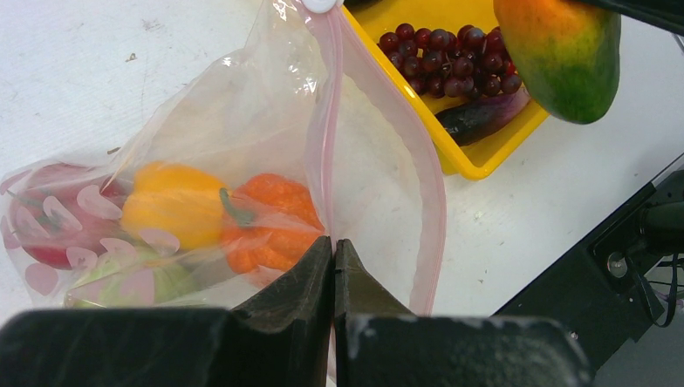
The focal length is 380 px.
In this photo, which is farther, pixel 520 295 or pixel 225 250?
pixel 520 295

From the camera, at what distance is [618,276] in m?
0.445

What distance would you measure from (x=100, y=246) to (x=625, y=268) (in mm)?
556

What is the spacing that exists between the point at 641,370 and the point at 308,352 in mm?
550

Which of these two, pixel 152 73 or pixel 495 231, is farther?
pixel 495 231

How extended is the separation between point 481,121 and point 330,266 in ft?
1.072

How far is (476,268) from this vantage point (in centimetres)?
41.2

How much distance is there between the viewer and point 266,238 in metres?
0.266

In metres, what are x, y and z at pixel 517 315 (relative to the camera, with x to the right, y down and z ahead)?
(0.198, 0.137, 0.415)

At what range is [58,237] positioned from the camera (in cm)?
27.5

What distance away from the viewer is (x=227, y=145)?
13.33 inches

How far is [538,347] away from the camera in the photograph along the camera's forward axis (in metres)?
0.030

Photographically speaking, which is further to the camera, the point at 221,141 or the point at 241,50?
the point at 241,50

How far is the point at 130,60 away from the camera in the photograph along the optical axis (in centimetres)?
36.4

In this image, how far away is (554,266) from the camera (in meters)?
0.436

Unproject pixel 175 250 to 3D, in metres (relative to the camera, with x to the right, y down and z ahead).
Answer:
(-0.126, 0.044, 0.288)

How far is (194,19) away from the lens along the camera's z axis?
38.5 centimetres

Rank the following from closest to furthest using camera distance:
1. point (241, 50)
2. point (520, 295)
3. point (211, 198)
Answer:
point (211, 198) < point (241, 50) < point (520, 295)

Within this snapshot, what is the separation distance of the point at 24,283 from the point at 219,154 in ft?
0.632

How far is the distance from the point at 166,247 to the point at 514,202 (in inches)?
14.49

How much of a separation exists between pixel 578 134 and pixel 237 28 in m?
0.428

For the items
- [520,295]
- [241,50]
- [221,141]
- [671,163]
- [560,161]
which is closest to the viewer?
[221,141]

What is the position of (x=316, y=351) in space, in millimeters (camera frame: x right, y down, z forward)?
(-6, 36, 86)
